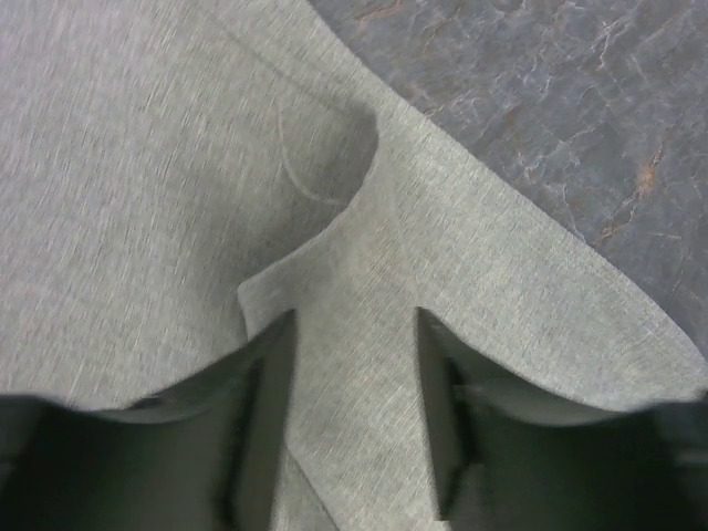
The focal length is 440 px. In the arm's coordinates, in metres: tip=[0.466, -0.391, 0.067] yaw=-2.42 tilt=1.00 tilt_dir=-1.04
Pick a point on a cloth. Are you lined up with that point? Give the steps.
Cloth: pixel (212, 174)
Where the gripper would land if lowered vertically: (328, 318)
Offset right in the image ≈ -0.050 m
Offset up in the image ≈ 0.063 m
Image right, in the arm's axes = (cos(yaw), sin(yaw)) = (cos(-2.42), sin(-2.42)) = (-0.751, -0.661)
Image up, in the arm's axes = (-sin(yaw), cos(yaw)) = (0.661, -0.751)
Move = offset right * image right + offset up * image up = -0.050 * (-0.751, -0.661) + 0.063 * (0.661, -0.751) = (0.079, -0.014) m
New position = tip + move = (0.466, -0.391) + (0.079, -0.014) = (0.545, -0.405) m
Distance to move = sqrt(0.079^2 + (-0.014)^2) = 0.080 m
Lined up (within 0.02 m)? 0.080 >= 0.02, so no
